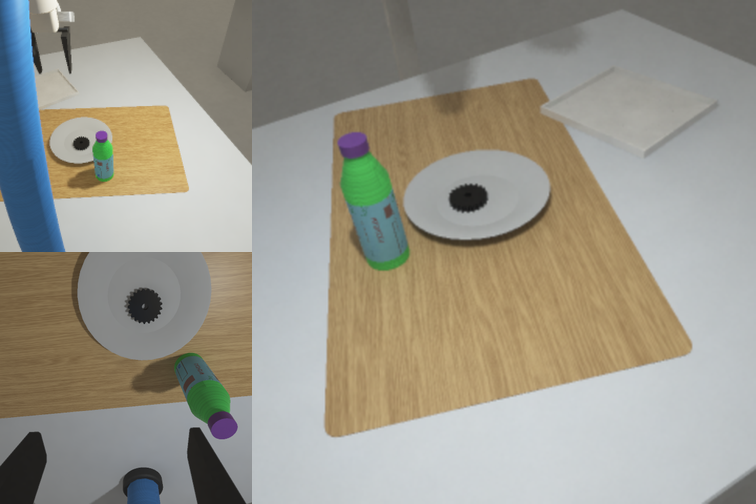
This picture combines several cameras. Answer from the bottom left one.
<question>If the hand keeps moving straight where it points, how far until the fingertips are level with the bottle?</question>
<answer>approx. 15.8 cm</answer>
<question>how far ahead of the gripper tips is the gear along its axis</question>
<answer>approx. 27.0 cm</answer>
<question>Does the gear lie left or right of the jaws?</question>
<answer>right</answer>
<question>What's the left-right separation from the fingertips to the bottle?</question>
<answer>right 9.8 cm</answer>
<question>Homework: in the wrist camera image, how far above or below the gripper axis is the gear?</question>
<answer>up 1.5 cm</answer>
